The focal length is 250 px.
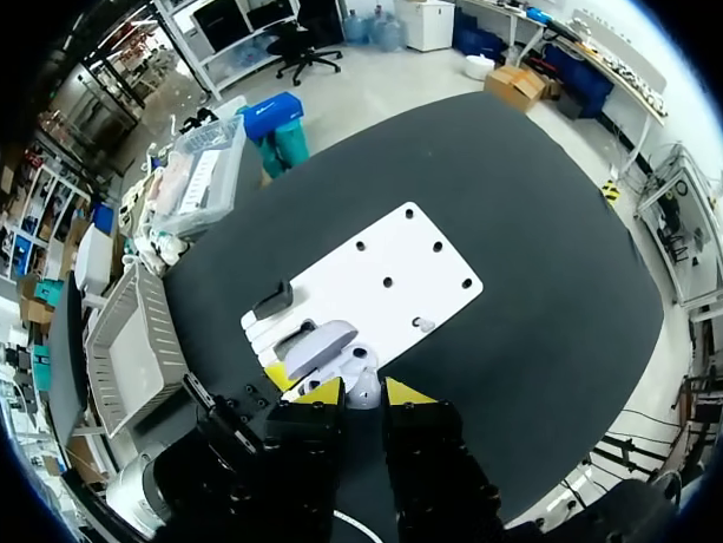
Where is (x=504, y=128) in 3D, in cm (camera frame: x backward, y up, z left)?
(-38.1, 29.5, -28.4)

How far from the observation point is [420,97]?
4.854 ft

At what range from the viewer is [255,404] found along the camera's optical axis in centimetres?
13.8

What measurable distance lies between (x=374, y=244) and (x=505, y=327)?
207 millimetres

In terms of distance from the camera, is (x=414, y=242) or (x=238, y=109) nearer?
(x=414, y=242)

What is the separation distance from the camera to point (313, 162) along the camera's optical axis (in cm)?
40.1

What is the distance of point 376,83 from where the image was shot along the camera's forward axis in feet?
5.229

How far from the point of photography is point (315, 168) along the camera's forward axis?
396 mm

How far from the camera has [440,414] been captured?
75 millimetres

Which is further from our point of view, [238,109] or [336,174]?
[238,109]

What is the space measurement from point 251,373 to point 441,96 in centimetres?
202.4

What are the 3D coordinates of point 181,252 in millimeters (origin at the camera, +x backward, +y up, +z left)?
(-654, 72, 585)

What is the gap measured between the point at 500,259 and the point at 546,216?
13.0 cm

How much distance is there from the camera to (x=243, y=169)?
63.0 cm

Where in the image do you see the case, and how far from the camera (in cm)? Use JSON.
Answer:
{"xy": [324, 346], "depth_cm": 12.3}

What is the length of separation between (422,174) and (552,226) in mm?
230

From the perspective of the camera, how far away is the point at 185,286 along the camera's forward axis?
1.210 ft

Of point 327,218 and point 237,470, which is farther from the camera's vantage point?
point 327,218
